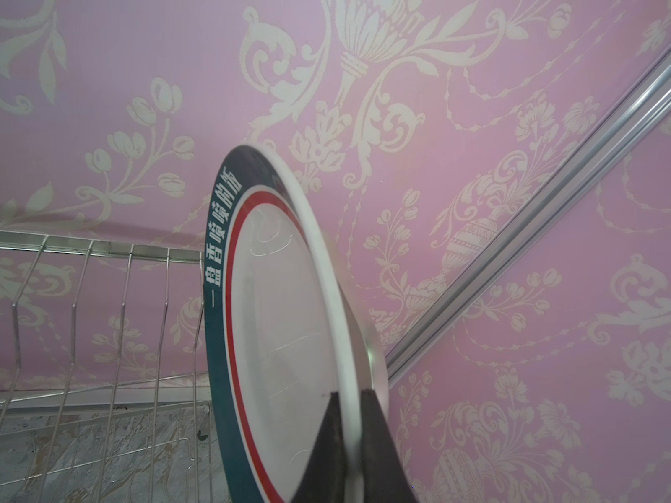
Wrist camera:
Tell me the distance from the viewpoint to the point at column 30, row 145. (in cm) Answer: 23.6 cm
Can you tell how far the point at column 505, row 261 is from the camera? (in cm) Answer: 42.5 cm
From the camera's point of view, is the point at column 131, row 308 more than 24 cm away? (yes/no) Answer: yes
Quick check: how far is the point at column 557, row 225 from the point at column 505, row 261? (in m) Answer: 0.082 m
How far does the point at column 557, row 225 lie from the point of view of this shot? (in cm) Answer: 38.1 cm
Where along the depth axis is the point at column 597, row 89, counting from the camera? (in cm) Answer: 29.9 cm
